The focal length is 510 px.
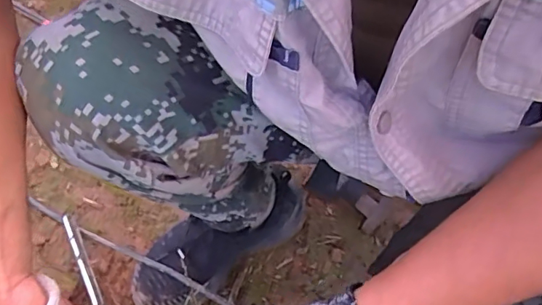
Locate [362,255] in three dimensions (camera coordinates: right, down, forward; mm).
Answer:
(137, 155, 772)

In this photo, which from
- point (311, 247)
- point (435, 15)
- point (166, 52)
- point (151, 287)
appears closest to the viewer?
point (435, 15)

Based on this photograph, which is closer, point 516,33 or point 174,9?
point 516,33

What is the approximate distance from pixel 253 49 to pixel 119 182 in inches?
6.44

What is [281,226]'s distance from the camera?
739 mm

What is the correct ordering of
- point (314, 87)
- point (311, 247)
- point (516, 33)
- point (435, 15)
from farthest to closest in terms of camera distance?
point (311, 247), point (314, 87), point (516, 33), point (435, 15)

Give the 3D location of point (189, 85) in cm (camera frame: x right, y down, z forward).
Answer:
(-5.6, -4.6, 34.5)

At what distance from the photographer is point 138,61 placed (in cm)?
32.0

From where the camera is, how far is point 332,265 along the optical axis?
753mm

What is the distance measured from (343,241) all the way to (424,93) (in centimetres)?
47.9

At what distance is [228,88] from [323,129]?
0.079 meters

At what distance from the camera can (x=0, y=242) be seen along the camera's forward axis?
0.976 ft

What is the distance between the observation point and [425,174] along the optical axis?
366 mm

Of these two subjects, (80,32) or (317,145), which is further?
(317,145)

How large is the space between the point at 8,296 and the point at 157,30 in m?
0.190

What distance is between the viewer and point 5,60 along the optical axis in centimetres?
33.4

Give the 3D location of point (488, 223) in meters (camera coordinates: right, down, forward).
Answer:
(0.131, 0.043, 0.315)

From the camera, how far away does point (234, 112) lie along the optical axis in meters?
0.383

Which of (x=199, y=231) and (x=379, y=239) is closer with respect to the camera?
(x=199, y=231)

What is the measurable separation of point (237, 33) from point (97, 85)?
0.094 meters

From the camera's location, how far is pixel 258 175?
1.992 ft

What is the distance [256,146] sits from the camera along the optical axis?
0.424m

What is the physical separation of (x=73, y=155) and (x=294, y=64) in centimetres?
17.1
